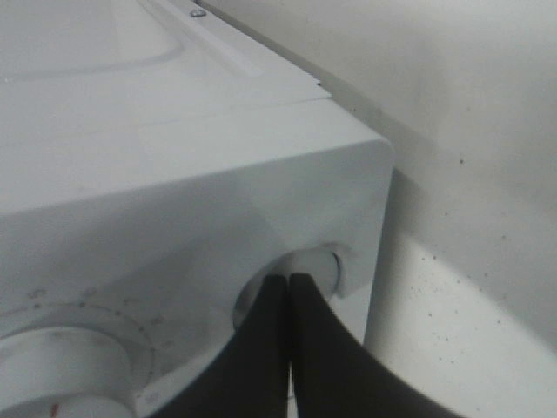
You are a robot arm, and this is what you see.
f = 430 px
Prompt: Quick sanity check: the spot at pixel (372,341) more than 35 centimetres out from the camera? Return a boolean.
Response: false

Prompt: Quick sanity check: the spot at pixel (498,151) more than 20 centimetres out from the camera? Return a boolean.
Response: false

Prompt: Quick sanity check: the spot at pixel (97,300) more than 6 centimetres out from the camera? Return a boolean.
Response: true

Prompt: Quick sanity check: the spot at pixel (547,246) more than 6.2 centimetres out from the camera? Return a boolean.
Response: true

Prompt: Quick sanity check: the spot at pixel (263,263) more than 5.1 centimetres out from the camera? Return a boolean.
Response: true

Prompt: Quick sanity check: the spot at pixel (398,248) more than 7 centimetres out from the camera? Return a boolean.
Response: true

